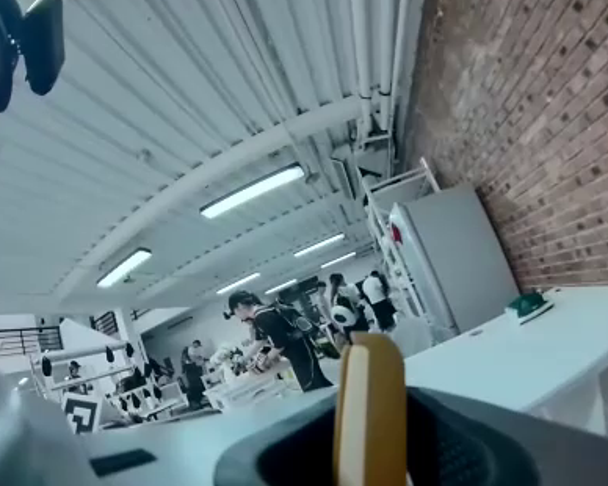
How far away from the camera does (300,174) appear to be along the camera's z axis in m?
2.635

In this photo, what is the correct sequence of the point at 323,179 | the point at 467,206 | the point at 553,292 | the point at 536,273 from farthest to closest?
the point at 323,179 → the point at 467,206 → the point at 536,273 → the point at 553,292

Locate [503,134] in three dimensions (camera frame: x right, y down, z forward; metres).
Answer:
(0.979, -0.617, 0.896)

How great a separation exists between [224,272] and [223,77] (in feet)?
12.679

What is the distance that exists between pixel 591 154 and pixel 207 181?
2970mm

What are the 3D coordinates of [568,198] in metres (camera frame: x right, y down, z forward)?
(1.075, -0.238, 0.596)

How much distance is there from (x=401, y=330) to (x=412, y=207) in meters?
0.857

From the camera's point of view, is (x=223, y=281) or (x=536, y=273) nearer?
(x=536, y=273)

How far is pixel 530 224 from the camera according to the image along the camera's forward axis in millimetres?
894

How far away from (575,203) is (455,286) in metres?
0.805

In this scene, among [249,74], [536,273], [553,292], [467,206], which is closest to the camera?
[553,292]

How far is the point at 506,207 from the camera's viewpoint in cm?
107.0

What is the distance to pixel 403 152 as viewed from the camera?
8.641ft

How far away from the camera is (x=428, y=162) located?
6.629 ft

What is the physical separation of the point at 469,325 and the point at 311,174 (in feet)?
7.439

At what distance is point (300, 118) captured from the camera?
231.5 cm

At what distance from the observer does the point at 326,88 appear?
211.9 cm

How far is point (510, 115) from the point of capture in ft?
2.631

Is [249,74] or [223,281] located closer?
[249,74]

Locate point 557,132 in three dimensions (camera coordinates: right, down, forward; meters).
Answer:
(0.953, -0.501, 0.562)

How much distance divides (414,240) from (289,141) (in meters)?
1.686

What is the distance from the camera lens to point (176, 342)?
17.286 feet

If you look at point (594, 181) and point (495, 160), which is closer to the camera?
point (594, 181)
